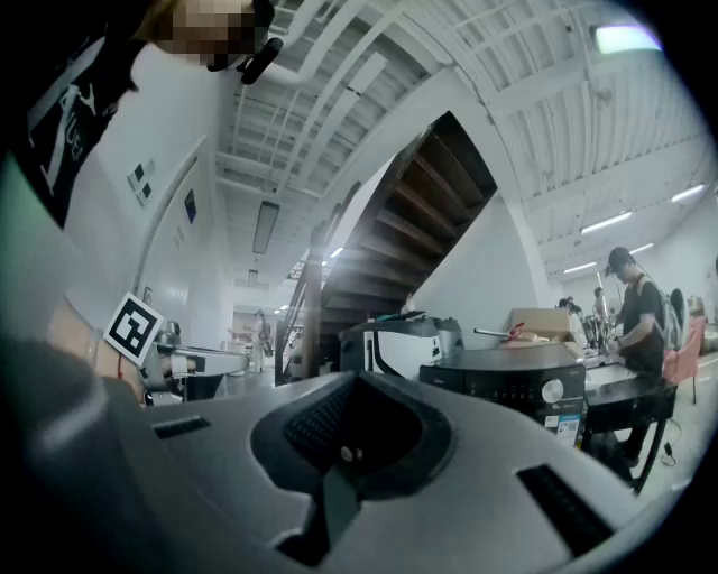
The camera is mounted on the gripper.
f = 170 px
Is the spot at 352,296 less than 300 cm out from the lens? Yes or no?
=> yes
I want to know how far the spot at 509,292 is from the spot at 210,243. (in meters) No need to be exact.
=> 3.68
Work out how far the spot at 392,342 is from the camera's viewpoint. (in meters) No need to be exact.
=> 0.99
